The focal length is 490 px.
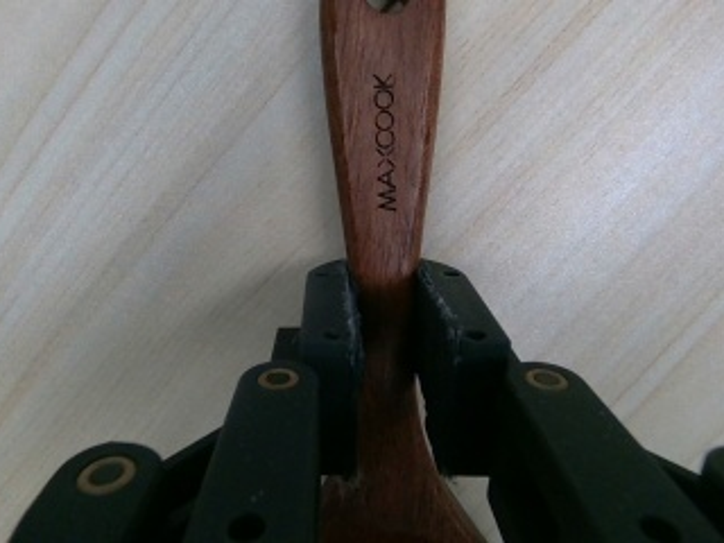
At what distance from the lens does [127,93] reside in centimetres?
10.3

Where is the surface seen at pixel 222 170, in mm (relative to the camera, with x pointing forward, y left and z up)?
(107, 31, 22)

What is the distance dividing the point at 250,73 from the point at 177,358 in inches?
2.62

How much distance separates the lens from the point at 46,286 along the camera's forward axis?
110 millimetres

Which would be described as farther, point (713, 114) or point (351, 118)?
point (713, 114)

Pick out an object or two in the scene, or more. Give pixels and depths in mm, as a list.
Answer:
- wooden spoon [381, 136]: 83 mm

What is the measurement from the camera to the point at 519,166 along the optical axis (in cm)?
10.9

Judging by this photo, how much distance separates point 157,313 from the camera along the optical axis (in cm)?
11.2

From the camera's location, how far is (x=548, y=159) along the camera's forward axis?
109 millimetres

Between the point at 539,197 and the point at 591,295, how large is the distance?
2.6cm

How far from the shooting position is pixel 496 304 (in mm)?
114

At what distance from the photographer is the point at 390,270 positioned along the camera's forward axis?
0.286 feet

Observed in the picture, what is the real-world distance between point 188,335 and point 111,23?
0.070 m

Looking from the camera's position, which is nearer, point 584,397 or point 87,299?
point 584,397

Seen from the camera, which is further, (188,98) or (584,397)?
(188,98)

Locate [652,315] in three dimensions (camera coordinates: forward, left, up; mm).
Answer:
(116, -67, -10)

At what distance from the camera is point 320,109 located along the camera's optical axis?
106mm
